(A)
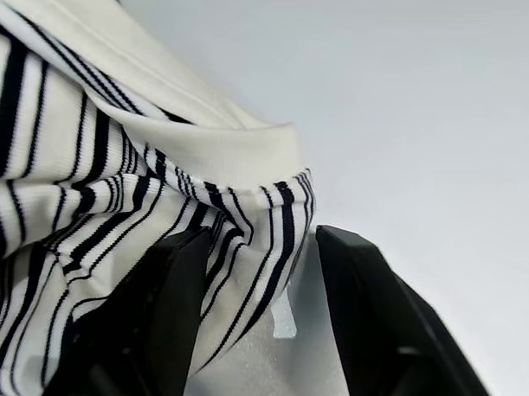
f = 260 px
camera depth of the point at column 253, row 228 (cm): 9
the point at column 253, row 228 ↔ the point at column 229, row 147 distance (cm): 3
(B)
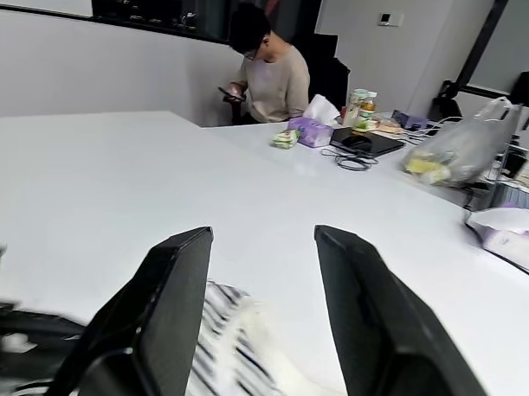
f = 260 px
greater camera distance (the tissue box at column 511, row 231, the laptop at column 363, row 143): laptop
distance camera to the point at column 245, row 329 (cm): 26
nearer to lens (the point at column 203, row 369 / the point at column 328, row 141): point at column 203, row 369
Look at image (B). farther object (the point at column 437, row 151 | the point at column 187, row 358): point at column 437, row 151
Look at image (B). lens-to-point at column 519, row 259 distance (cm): 45
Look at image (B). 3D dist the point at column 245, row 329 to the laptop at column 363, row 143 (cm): 78
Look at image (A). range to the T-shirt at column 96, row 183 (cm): 10
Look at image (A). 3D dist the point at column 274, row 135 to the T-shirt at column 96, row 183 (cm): 7
